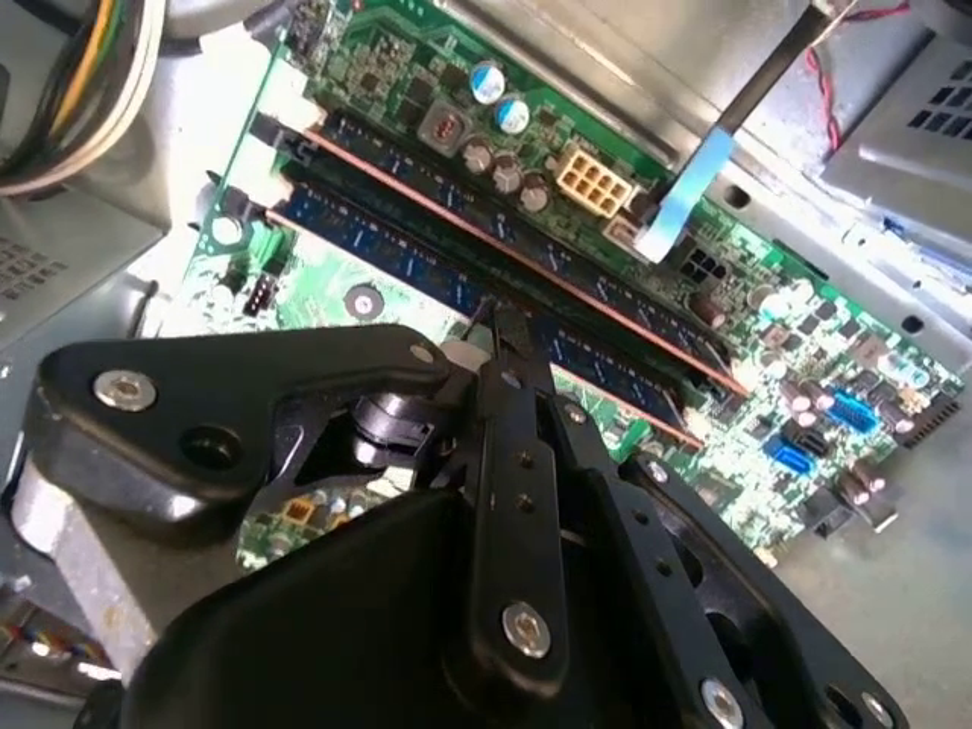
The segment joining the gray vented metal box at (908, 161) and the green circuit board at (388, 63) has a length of 13.6 centimeters.
